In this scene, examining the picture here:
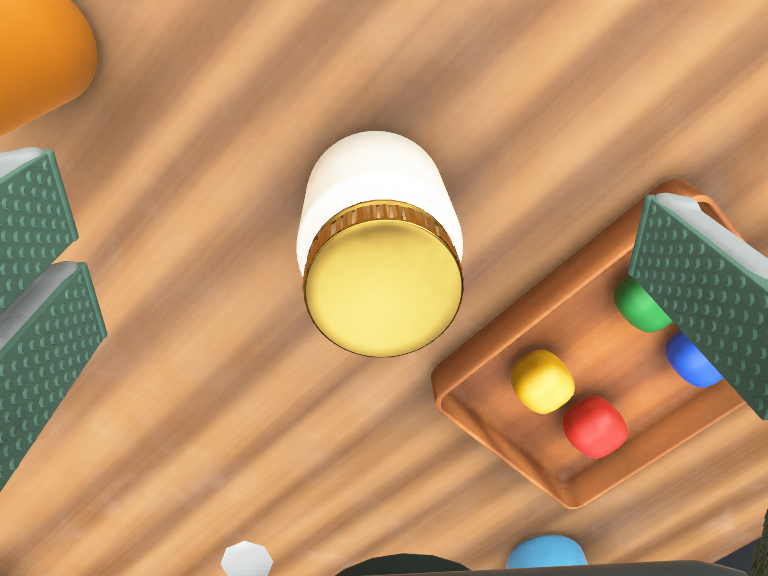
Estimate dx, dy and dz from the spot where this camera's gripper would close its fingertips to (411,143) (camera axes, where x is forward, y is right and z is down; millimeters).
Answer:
(105, 19, -55)

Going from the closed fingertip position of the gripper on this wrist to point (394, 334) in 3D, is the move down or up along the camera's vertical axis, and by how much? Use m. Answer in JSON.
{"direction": "down", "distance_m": 0.032}

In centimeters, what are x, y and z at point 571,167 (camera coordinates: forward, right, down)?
(30.2, 9.6, -6.2)

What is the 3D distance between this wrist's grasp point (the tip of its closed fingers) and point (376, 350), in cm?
6.5

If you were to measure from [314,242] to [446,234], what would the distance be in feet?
0.161

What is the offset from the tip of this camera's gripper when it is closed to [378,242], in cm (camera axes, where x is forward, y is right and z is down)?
(3.0, 0.4, -0.2)

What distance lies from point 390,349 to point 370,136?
10.6 centimetres

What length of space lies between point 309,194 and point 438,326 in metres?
0.082

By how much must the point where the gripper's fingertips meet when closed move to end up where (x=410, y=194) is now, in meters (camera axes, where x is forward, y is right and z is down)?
(0.051, 0.016, -0.022)

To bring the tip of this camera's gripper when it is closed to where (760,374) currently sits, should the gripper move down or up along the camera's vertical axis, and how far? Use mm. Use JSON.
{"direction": "down", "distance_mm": 32}

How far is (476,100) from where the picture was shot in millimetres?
283

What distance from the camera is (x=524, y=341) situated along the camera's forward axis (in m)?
0.351

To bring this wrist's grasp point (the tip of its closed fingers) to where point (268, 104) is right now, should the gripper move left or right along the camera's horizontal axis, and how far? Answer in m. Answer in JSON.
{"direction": "left", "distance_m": 0.049}

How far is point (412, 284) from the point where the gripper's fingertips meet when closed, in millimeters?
44

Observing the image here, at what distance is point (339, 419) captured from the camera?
378mm

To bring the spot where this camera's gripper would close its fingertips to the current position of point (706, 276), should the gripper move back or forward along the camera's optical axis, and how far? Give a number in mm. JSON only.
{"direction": "back", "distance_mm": 31}

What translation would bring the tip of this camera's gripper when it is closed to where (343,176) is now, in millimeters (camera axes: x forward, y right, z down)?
(58, -10, -31)

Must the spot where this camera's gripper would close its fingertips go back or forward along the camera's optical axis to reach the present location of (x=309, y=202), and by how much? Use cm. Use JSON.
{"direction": "forward", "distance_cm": 6.6}

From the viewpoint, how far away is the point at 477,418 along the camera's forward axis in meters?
0.369

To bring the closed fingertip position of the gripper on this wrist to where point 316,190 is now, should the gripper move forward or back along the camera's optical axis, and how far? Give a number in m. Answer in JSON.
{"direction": "forward", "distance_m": 0.069}
